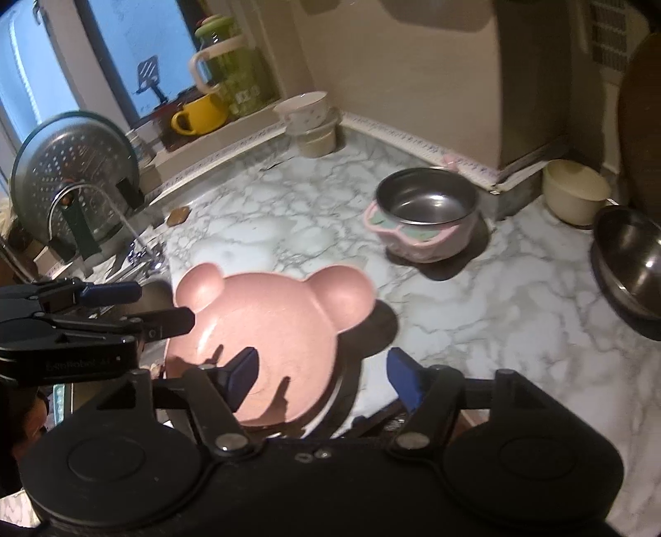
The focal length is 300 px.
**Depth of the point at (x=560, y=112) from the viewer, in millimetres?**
329

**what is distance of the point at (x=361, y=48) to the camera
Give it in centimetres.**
40

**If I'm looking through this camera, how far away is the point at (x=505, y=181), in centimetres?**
34

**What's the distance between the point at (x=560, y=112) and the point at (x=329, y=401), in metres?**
0.53

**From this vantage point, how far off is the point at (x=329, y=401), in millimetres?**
248

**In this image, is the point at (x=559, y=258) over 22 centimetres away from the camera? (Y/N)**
Y

